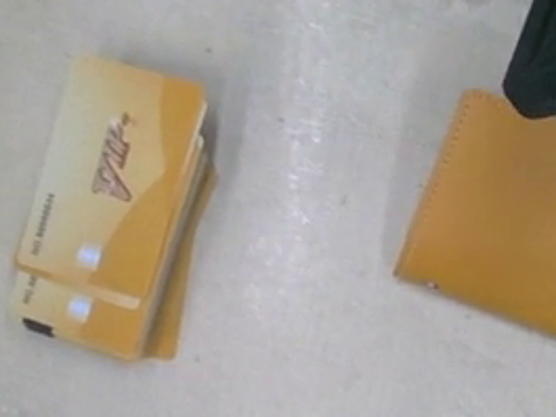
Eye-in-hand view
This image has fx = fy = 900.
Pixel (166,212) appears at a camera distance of 13.7 in.
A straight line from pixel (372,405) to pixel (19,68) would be 8.1 in long.
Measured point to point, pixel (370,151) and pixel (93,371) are 5.8 in apart.
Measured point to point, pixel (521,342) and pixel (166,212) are 5.9 in apart.
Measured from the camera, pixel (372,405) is 14.3 in away.
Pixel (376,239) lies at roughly 14.6 in from the camera.
